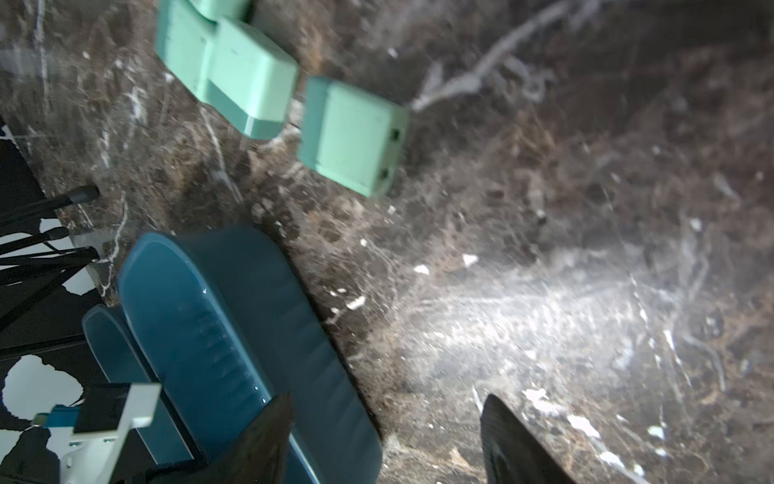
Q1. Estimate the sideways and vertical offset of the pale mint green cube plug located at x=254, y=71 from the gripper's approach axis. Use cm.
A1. 6.8 centimetres left / 10.1 centimetres up

